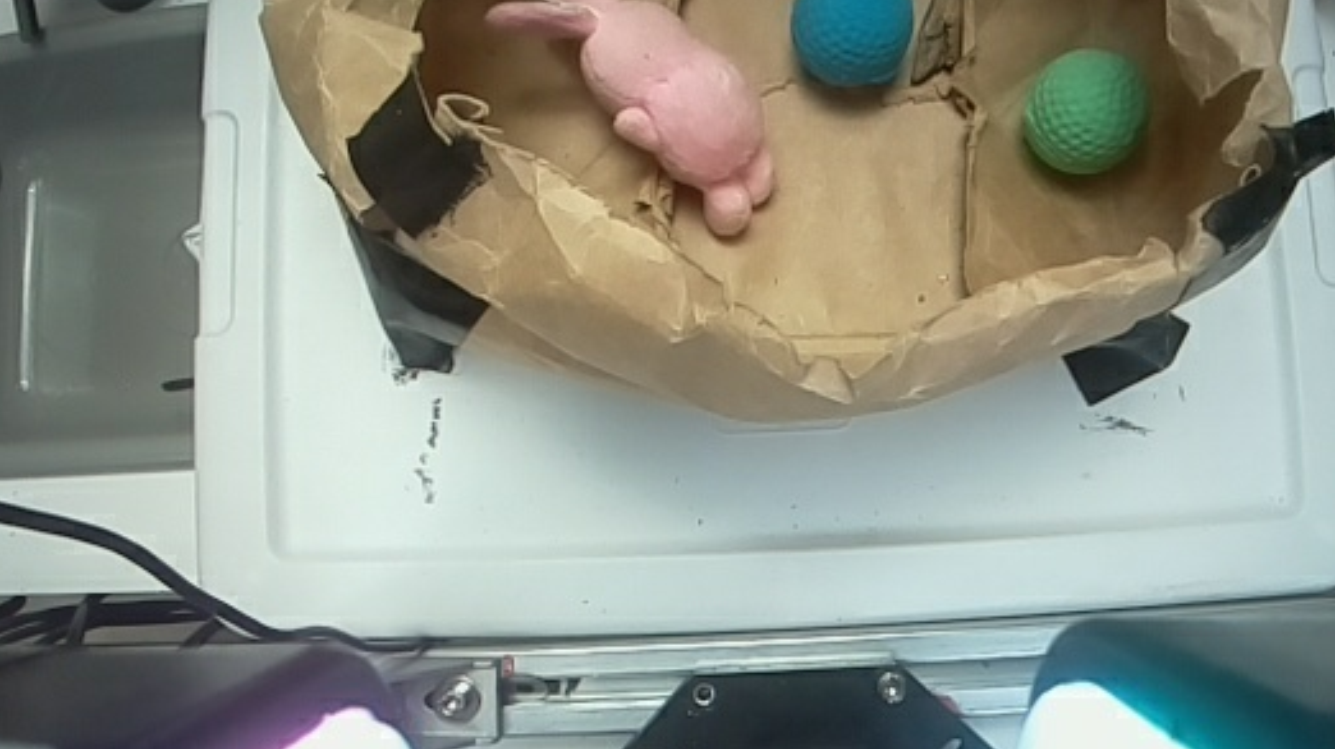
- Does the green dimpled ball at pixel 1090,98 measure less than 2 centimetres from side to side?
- no
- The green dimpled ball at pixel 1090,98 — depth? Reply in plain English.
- I'd estimate 26.2 centimetres.
